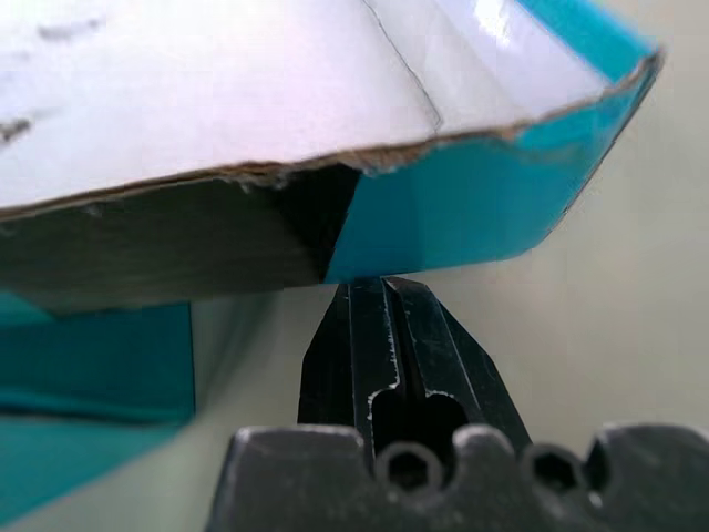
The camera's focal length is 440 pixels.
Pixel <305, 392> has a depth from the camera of 6.2 cm.
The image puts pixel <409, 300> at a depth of 7.2 cm.
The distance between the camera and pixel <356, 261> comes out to 7.7 cm.
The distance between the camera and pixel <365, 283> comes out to 7.6 cm.
